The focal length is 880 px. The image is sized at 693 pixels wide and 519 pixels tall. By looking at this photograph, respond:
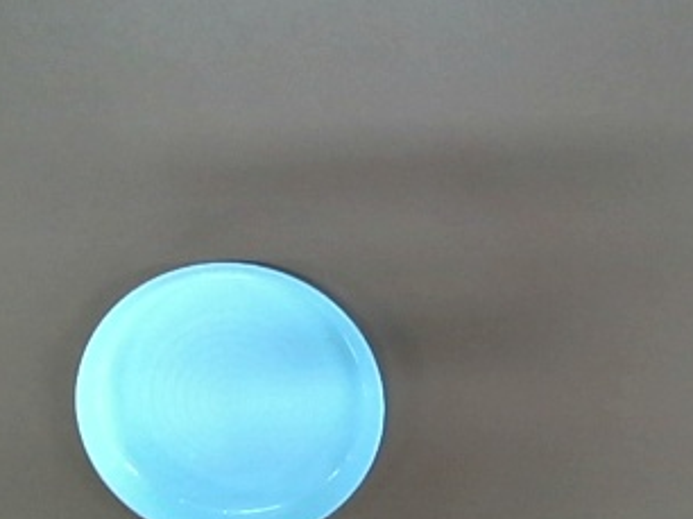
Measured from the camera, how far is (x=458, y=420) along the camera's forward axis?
1.786 ft

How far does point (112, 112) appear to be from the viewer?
0.50 m

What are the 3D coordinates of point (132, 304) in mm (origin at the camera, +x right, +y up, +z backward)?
(-126, -27, -518)

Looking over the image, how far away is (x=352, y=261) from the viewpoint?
519 millimetres

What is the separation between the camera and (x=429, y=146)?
501 mm

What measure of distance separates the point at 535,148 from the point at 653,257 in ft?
0.32

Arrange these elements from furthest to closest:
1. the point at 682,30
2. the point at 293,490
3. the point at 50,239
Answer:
the point at 293,490
the point at 50,239
the point at 682,30

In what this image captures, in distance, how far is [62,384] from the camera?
1.766ft

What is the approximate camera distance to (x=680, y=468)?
1.807ft

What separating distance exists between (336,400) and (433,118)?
0.18m

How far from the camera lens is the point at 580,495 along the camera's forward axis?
1.824 ft

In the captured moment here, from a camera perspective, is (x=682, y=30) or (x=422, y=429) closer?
(x=682, y=30)

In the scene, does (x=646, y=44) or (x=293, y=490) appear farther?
(x=293, y=490)

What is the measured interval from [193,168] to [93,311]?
10.7cm

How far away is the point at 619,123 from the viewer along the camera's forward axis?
49.7cm

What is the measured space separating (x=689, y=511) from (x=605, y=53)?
0.978ft

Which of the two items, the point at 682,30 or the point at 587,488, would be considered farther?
the point at 587,488

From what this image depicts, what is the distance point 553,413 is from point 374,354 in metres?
0.12

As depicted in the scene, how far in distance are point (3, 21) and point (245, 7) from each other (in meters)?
0.13

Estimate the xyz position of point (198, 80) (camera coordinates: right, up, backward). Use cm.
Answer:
(-8.2, 9.8, -49.2)

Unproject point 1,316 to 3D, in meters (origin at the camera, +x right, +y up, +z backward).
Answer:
(-0.207, -0.034, -0.527)

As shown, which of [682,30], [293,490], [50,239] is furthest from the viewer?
[293,490]

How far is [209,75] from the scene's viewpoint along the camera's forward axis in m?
0.49
